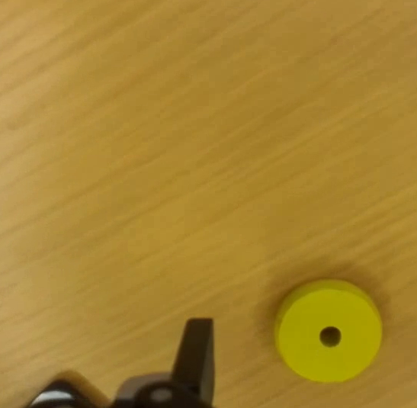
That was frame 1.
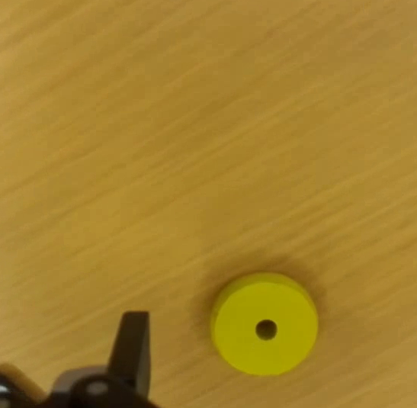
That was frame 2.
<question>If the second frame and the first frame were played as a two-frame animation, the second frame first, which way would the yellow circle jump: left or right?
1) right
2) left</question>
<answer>1</answer>
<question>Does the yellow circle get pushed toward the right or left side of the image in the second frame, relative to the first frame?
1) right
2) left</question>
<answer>2</answer>
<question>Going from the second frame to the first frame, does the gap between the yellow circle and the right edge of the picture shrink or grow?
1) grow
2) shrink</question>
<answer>2</answer>
